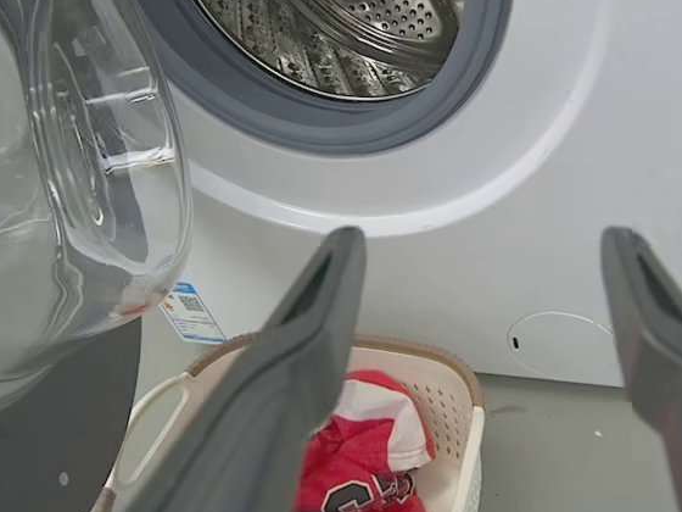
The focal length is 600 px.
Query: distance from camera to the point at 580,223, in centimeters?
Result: 47.2 centimeters
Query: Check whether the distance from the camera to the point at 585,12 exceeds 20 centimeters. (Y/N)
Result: Y
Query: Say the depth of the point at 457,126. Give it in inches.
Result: 18.9 inches
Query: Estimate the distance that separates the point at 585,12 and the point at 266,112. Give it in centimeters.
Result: 30.0 centimeters
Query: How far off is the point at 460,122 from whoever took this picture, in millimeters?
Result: 475 millimeters
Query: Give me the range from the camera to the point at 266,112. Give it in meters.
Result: 0.563 meters
